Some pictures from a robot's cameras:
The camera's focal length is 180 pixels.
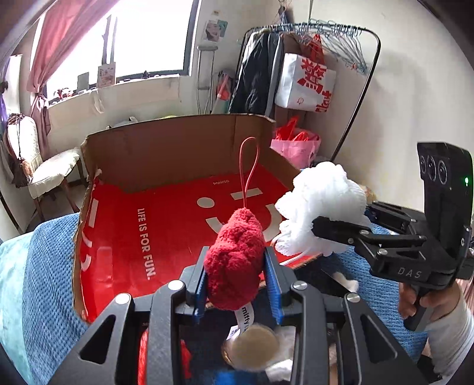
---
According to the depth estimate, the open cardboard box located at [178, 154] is 30.2 cm from the camera.
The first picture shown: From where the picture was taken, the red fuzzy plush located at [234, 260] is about 9.0 cm away.
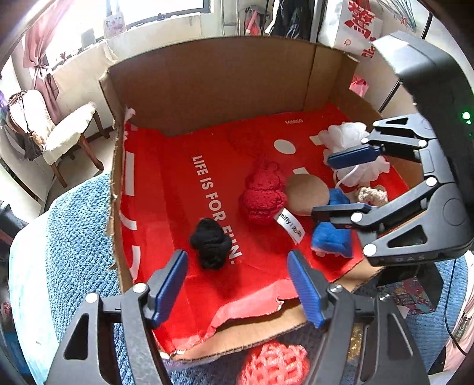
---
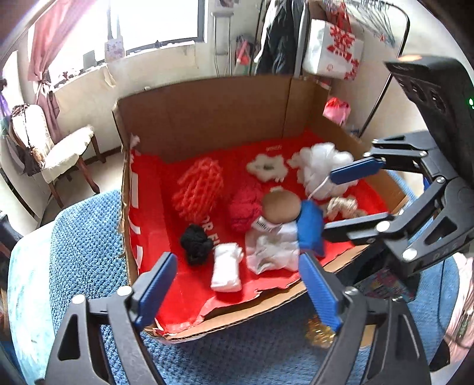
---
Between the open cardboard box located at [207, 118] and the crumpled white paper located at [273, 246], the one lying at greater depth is the open cardboard box.
